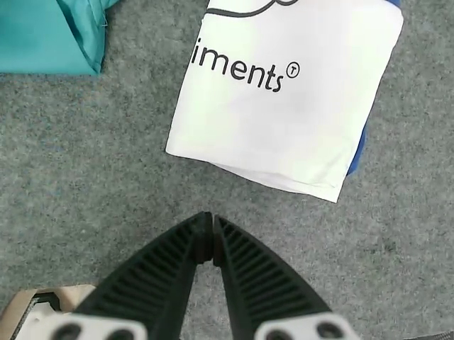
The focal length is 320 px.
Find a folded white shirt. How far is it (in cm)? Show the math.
Location: (284, 107)
Edge pixels: (193, 49), (372, 105)
Span in the image = sqrt((372 - 193)^2 + (105 - 49)^2) = 188 px
Real span: about 14.0 cm
Depth = focal length * real span / span in the image = 320 * 14.0 / 188 = 23.8 cm
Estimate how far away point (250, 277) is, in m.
0.096
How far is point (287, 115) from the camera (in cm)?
24.3
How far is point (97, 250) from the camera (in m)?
0.250
